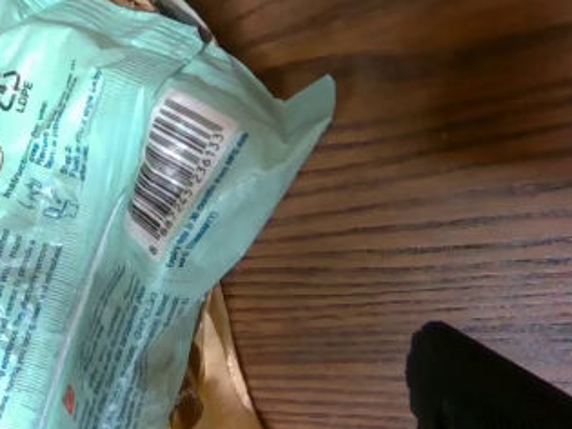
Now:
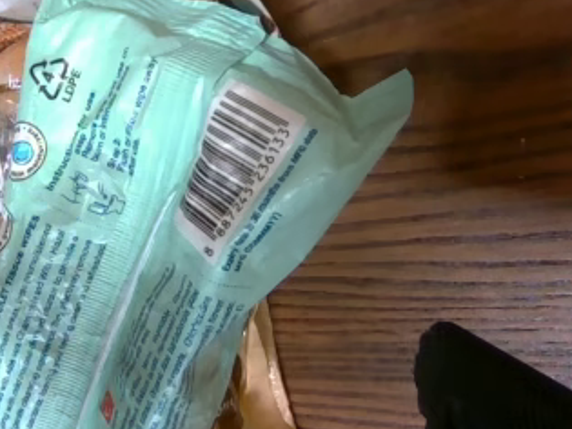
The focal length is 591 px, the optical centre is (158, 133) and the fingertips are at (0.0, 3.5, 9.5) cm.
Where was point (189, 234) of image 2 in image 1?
[136, 235]
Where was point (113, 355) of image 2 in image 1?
[72, 350]
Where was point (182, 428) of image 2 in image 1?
[138, 415]
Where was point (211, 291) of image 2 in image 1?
[157, 287]
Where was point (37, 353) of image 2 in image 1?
[1, 352]
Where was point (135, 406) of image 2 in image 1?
[93, 397]
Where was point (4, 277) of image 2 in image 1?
out of view
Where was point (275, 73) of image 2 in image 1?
[211, 81]
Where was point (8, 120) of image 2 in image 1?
out of view
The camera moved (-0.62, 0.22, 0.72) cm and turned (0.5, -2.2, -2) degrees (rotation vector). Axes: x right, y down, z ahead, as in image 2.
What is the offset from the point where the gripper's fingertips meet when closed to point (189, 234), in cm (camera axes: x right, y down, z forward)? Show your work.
Same point in image 1: (136, 235)
Lens distortion: small
Corrected for the turn = (136, 235) rotated by (-0.5, 2.2, 2) degrees = (155, 240)
Parallax in x = 155 − 189 = -34 px
Pixels from centre = 155 − 158 = -3 px
Depth = (focal length × move right − pixels from centre × move ahead) ÷ parallax = (591 × (-0.62) − (-3) × 0.72) ÷ (-34) = (-366.42 − (-2.16)) ÷ (-34) = -364.26 ÷ (-34) = 10.7 cm
Right of the camera = (x − centre x) × depth ÷ focal length = (189 − 158) × 10.7 ÷ 591 = 0.6 cm
Down from the camera = (y − centre y) × depth ÷ focal length = (234 − 133) × 10.7 ÷ 591 = 1.8 cm
Offset = (right, down, depth) − fingertips = (0.6, 1.8, 10.7) − (0.0, 3.5, 9.5) = (0.6, -1.7, 1.2) cm
Between the fingers? no
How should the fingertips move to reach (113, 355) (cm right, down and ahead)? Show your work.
Same point in image 1: (72, 350)
Lens distortion: small
Corrected for the turn = (72, 350) rotated by (-0.5, 2.2, 2) degrees = (87, 352)
Parallax in x = 87 − 113 = -26 px
Pixels from centre = 87 − 158 = -71 px
Depth = (focal length × move right − pixels from centre × move ahead) ÷ parallax = (591 × (-0.62) − (-71) × 0.72) ÷ (-26) = (-366.42 − (-51.12)) ÷ (-26) = -315.3 ÷ (-26) = 12.1 cm
Right of the camera = (x − centre x) × depth ÷ focal length = (113 − 158) × 12.1 ÷ 591 = -0.9 cm
Down from the camera = (y − centre y) × depth ÷ focal length = (355 − 133) × 12.1 ÷ 591 = 4.5 cm
Offset = (right, down, depth) − fingertips = (-0.9, 4.5, 12.1) − (0.0, 3.5, 9.5) = (-0.9, 1.0, 2.6) cm
Between the fingers? no
